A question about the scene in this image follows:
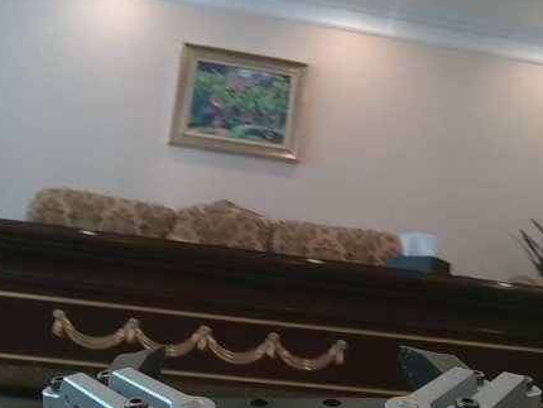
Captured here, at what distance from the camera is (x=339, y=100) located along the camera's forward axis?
326.7 cm

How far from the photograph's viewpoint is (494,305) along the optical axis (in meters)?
0.822

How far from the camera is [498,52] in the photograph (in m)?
3.518

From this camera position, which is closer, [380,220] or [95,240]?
[95,240]

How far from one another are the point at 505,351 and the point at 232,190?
232.9 cm

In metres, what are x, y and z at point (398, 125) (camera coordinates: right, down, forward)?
(0.825, -0.505, 3.290)

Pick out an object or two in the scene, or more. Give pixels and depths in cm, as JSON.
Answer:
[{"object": "table", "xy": [284, 364], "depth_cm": 76.9}]

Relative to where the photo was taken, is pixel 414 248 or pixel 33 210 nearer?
pixel 414 248

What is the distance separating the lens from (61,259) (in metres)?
0.736

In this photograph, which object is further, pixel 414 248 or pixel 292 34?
pixel 292 34

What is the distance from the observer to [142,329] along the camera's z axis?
74.6 cm

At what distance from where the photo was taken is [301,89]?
10.603ft

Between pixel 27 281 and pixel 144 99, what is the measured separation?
2504 millimetres

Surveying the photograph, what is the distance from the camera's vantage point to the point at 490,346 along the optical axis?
82.1 cm

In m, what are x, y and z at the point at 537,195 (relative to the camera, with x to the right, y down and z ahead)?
(1.768, -0.055, 3.329)

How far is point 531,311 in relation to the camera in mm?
833

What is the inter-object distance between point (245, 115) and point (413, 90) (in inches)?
44.92
